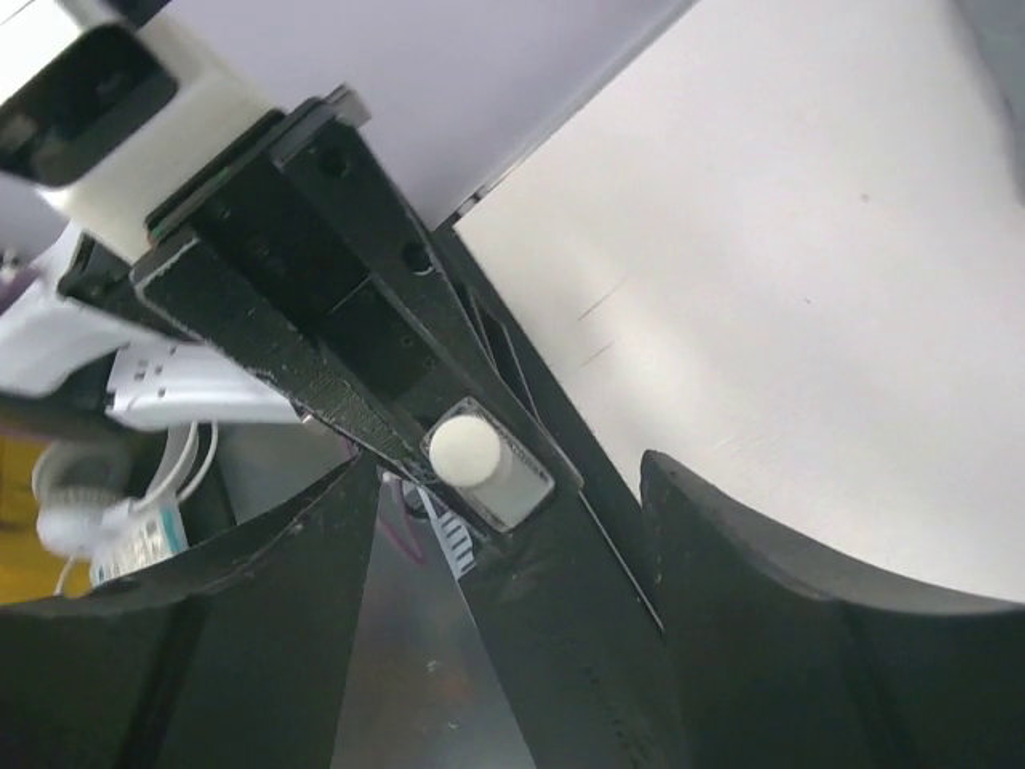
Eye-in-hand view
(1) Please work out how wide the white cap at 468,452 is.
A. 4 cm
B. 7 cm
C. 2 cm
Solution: C
